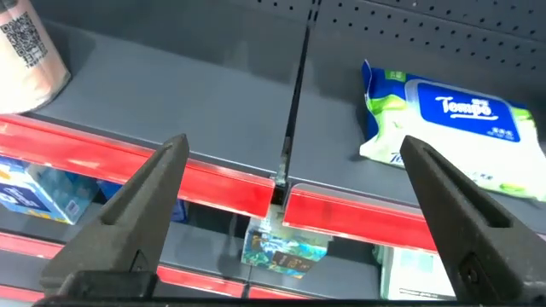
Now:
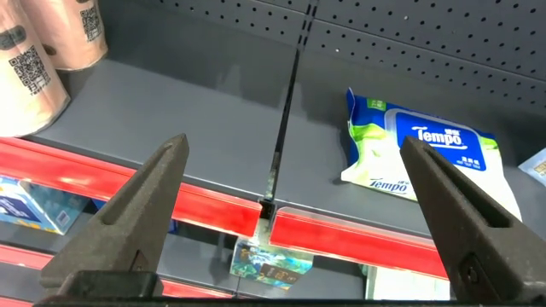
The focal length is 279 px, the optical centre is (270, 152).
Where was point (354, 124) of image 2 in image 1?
[372, 97]
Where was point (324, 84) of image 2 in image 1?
[337, 60]
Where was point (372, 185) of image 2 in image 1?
[393, 160]
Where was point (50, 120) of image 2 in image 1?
[50, 97]
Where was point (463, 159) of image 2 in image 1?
[494, 129]
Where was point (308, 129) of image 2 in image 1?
[322, 104]
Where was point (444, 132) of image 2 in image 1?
[471, 102]
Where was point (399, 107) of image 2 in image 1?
[421, 78]
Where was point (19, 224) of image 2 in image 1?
[29, 214]
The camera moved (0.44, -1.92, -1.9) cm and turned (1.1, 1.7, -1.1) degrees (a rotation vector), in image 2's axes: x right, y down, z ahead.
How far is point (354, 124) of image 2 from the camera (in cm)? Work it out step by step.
Same point in image 1: (372, 97)
Lens distortion: small
With the camera's turn undone = (372, 97) rotated by (-1.1, -1.7, 1.1) degrees = (363, 105)
Shift in y = 105 - 124 = -19 px
Pixels from centre = 105 - 152 = -47 px
Depth = (focal length × move down - pixels from centre × move ahead) / shift = (279 × (-1.92) - (-47) × (-1.9)) / (-19) = (-535.68 - 89.3) / (-19) = -624.98 / (-19) = 32.9 cm
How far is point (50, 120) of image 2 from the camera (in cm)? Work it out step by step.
Same point in image 1: (50, 97)
Lens distortion: small
With the camera's turn undone = (50, 97) rotated by (-1.1, -1.7, 1.1) degrees = (38, 97)
Shift in y = 97 - 120 = -23 px
Pixels from centre = 97 - 152 = -55 px
Depth = (focal length × move down - pixels from centre × move ahead) / shift = (279 × (-1.92) - (-55) × (-1.9)) / (-23) = (-535.68 - 104.5) / (-23) = -640.18 / (-23) = 27.8 cm
